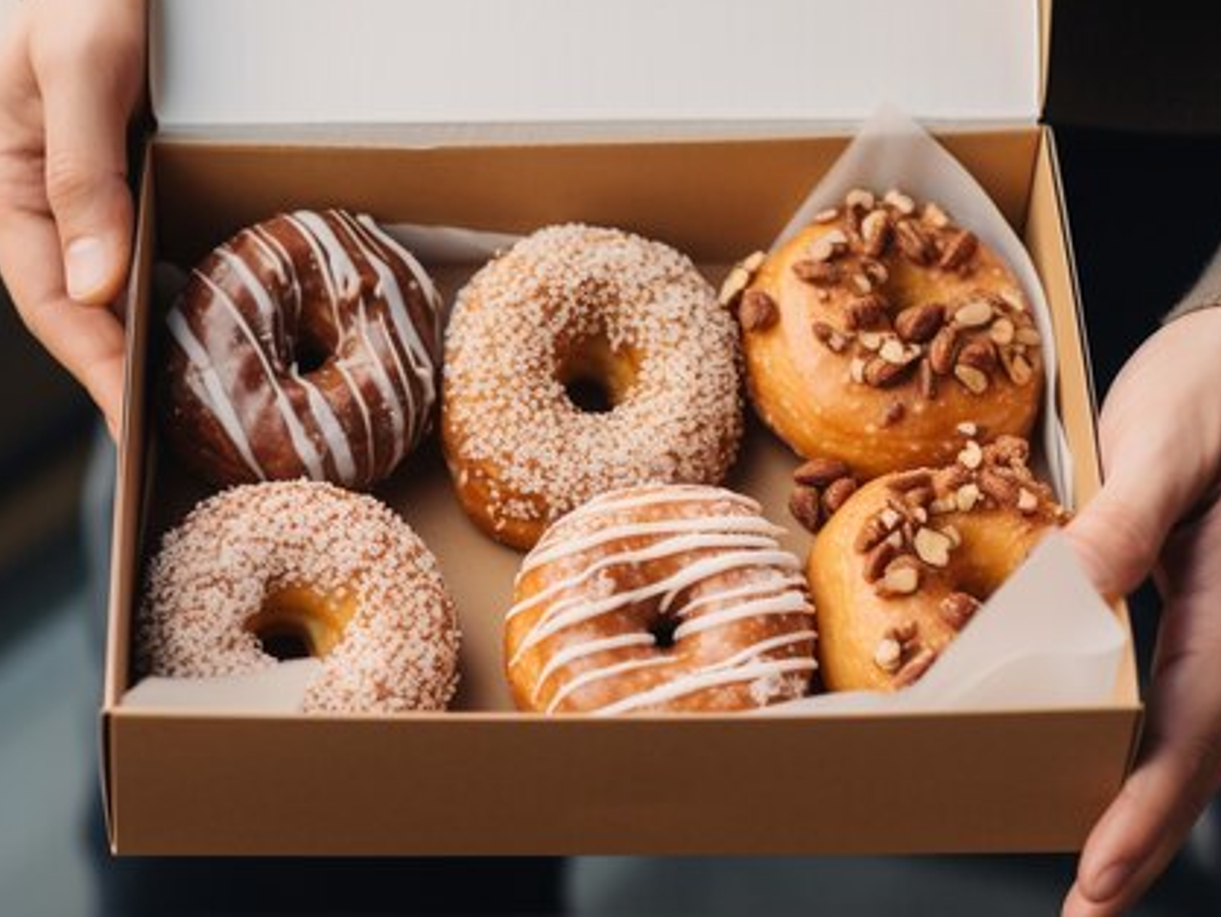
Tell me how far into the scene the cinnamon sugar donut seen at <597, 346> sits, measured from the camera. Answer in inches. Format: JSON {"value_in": 33.3}
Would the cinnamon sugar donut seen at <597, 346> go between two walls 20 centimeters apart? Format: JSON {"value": true}
